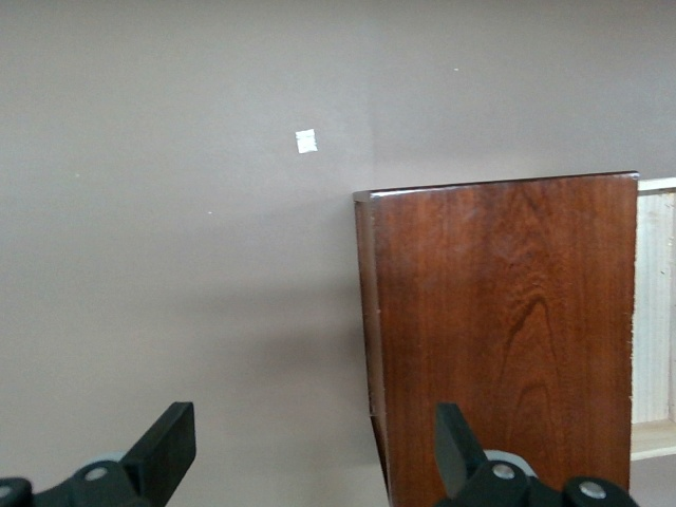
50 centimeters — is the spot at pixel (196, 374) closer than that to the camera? No
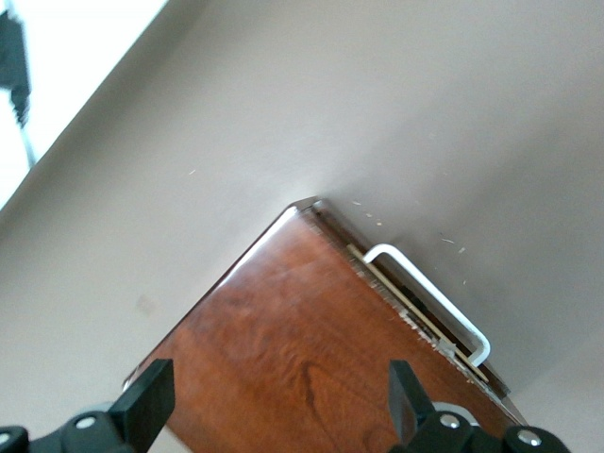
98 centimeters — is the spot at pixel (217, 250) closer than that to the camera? Yes
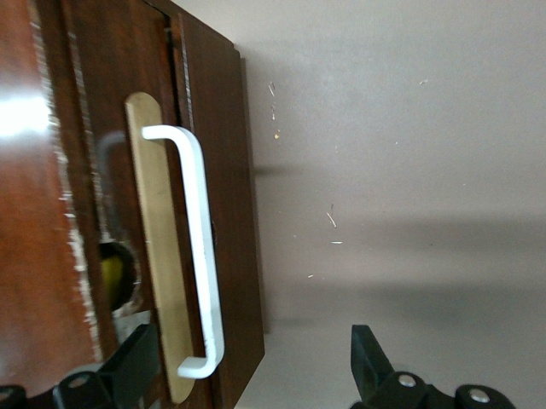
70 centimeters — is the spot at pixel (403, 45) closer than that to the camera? Yes
